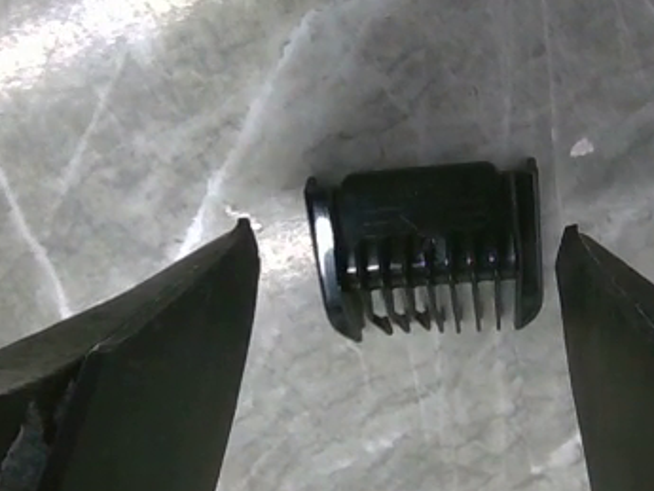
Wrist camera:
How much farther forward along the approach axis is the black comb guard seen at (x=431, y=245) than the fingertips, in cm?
0.6 centimeters forward.
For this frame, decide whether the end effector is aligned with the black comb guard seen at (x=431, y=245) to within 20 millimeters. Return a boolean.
true
